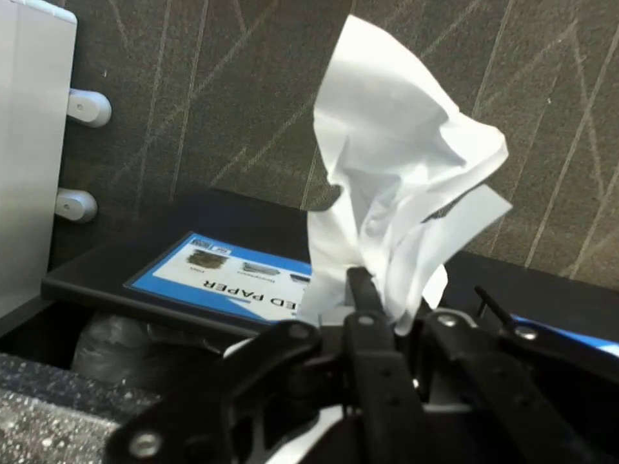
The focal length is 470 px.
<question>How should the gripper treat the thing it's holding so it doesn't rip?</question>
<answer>Grip it lightly and move slowly, since it's thin and tears easily.</answer>
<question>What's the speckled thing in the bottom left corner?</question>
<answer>A grey speckled countertop edge</answer>
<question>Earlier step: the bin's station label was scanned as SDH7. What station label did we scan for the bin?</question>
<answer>The bin's station label was scanned as SDH7.</answer>
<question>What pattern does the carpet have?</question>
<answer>Thin pale criss-crossing lines</answer>
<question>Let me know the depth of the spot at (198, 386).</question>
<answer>It's roughly 0.098 m from the lens.</answer>
